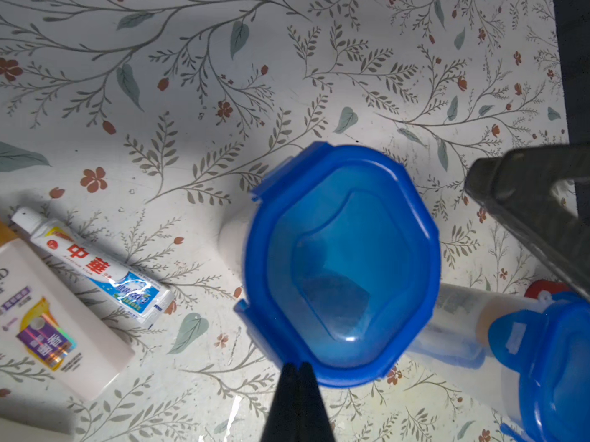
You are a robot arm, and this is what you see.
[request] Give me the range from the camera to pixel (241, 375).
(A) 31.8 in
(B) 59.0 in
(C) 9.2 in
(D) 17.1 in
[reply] (C) 9.2 in
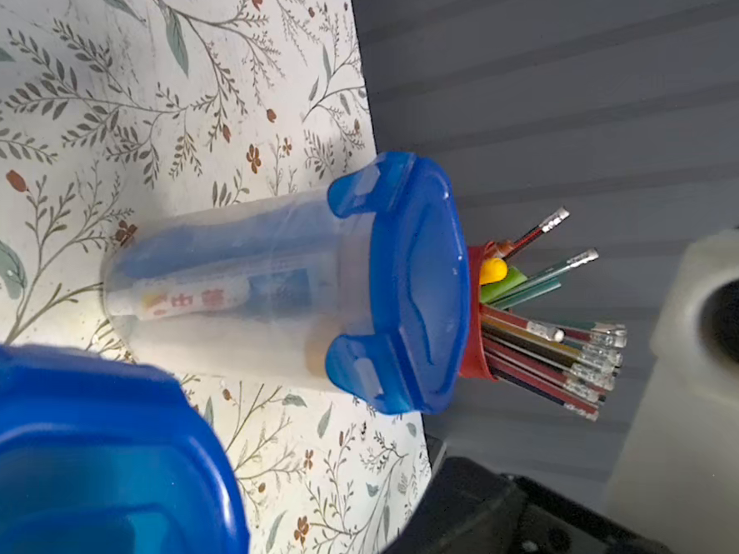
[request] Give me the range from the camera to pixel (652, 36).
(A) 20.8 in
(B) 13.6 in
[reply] (A) 20.8 in
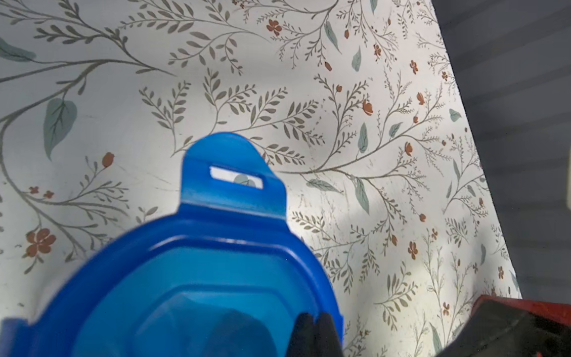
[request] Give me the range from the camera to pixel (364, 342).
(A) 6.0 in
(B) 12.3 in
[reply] (B) 12.3 in
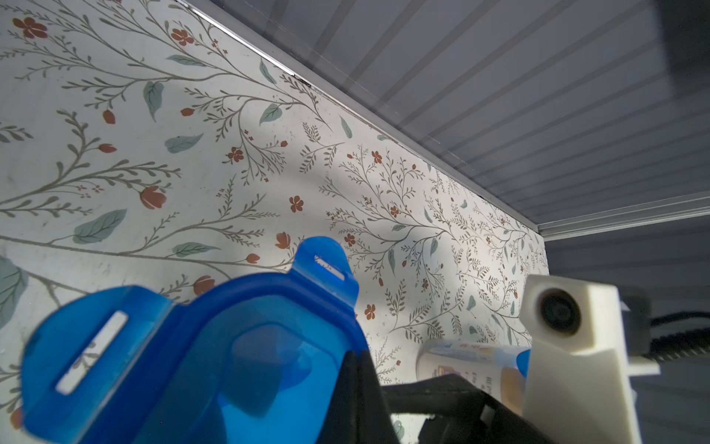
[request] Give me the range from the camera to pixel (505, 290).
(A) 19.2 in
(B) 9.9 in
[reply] (A) 19.2 in
